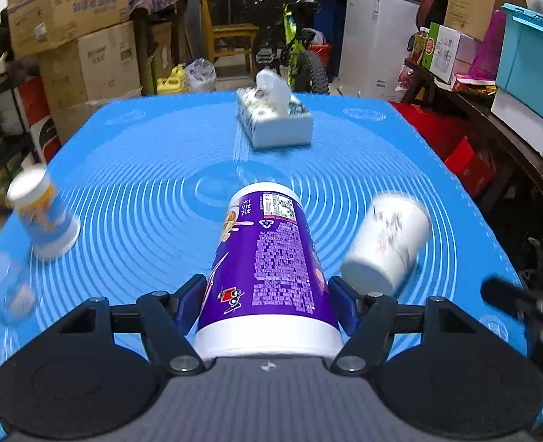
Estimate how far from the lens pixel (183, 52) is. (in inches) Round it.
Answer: Maybe 66 inches.
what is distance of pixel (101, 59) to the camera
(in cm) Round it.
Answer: I'd say 80 centimeters.
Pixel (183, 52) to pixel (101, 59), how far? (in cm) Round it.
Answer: Around 106 centimeters, point to point.
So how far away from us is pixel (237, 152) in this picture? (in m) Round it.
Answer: Roughly 0.40 meters.
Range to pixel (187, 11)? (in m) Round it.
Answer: 1.60 meters or so.
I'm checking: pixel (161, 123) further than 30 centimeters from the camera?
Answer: Yep.
